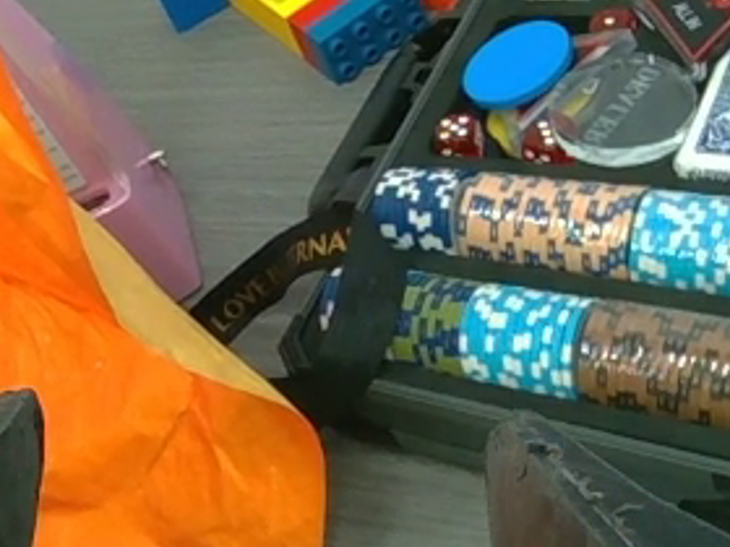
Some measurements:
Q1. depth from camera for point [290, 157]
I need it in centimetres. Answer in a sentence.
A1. The distance between the lens and point [290, 157] is 60.4 centimetres.

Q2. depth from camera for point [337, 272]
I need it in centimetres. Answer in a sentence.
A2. The distance between the lens and point [337, 272] is 44.4 centimetres.

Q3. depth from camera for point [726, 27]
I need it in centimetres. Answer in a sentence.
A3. The distance between the lens and point [726, 27] is 46.4 centimetres.

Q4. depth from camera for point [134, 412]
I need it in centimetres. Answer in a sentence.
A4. The distance between the lens and point [134, 412] is 45.2 centimetres.

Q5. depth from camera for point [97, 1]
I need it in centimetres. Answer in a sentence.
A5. The distance between the lens and point [97, 1] is 78.2 centimetres.

